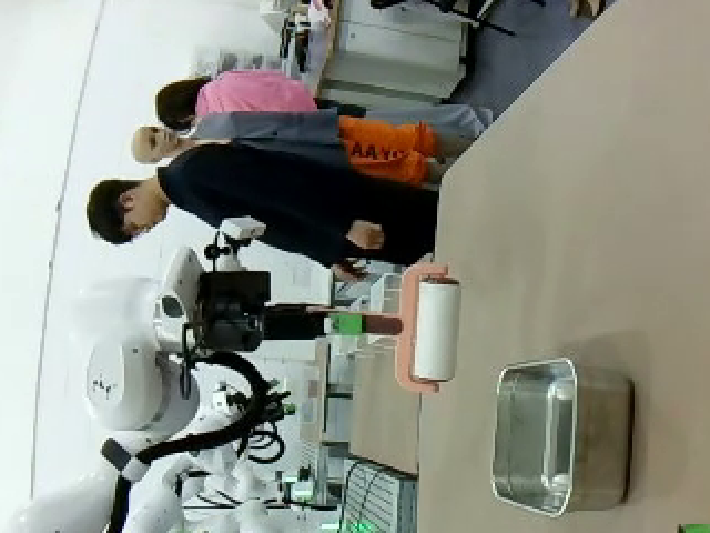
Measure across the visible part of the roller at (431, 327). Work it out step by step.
Physical span ~ 5.9 cm
Opposite edges: (402, 325), (457, 330)
Span in pixels = sqrt((457 - 402)**2 + (330 - 325)**2) = 55 px
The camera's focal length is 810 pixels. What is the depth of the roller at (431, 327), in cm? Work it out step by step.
Distance from the camera = focal length * physical span / span in pixels = 810 * 5.9 / 55 = 86.9 cm
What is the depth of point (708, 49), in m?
0.561
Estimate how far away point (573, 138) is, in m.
0.800
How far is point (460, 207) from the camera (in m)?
1.188
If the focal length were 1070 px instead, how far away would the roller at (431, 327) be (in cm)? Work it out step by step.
Distance from the camera = focal length * physical span / span in pixels = 1070 * 5.9 / 55 = 114.8 cm
